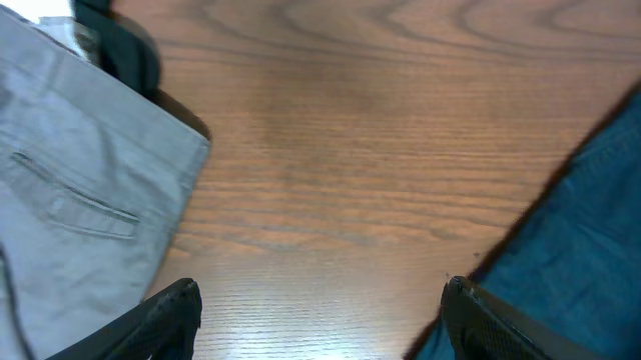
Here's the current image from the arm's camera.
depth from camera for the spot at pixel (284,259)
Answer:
319 mm.
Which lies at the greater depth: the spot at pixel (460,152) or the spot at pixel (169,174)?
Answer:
The spot at pixel (460,152).
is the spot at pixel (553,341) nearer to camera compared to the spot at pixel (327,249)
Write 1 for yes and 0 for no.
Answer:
1
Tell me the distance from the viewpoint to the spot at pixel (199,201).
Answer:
317 mm.
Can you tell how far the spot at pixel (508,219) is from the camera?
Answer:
347 mm.
